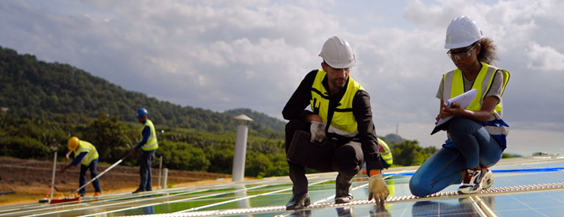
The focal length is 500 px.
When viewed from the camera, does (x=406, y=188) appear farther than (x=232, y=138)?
No

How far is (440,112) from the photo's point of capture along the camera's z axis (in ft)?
11.6

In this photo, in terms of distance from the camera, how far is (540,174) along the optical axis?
526 cm

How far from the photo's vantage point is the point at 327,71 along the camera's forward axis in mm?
3614

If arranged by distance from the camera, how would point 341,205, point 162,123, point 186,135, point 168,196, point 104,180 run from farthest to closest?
1. point 162,123
2. point 186,135
3. point 104,180
4. point 168,196
5. point 341,205

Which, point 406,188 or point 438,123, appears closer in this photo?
point 438,123

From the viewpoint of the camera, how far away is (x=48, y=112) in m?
57.3

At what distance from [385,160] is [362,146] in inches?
204

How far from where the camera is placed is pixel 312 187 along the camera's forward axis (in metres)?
6.23

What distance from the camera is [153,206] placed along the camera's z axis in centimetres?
535

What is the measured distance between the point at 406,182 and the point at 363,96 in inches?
99.0

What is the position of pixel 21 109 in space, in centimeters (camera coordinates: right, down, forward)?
(-2902, 13, 5526)

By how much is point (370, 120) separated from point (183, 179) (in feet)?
98.7

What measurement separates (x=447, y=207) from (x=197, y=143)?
40.1 metres

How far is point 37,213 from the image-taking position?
6.04m

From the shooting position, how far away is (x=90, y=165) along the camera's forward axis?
1148 cm

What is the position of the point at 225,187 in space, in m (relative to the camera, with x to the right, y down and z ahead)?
(-1.05, 1.47, 9.25)

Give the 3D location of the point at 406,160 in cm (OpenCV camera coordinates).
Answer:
(519, 217, 2074)

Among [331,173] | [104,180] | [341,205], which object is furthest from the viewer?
[104,180]

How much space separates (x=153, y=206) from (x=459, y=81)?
341 cm

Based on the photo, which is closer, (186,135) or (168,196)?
(168,196)

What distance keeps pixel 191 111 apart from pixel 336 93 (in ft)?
239

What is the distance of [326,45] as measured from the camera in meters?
3.60
